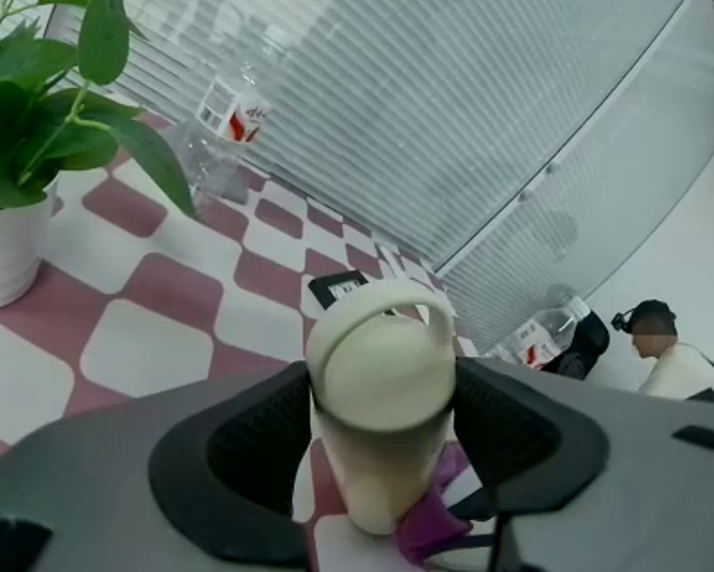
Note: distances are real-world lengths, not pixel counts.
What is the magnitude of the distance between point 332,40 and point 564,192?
781mm

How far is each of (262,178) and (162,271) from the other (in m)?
0.30

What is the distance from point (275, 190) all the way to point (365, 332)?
45.3cm

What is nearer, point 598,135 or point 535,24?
point 535,24

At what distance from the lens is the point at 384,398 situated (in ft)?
0.29

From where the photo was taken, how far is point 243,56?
0.671 ft

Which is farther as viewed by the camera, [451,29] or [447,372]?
[451,29]

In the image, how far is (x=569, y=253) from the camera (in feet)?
2.96

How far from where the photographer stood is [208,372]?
21.2cm

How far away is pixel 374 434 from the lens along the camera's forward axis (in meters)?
0.09

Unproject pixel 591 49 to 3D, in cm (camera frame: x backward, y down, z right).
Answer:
(-35.3, -55.0, 57.2)

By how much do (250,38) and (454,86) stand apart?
1.314 ft

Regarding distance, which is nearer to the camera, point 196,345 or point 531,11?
point 196,345

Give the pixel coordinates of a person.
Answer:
(648,345)

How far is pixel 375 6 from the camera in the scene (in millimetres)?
305

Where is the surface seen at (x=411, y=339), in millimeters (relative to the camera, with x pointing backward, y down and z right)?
(-94, 19, 19)

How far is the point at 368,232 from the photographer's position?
0.63 meters

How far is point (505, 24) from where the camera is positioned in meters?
0.33
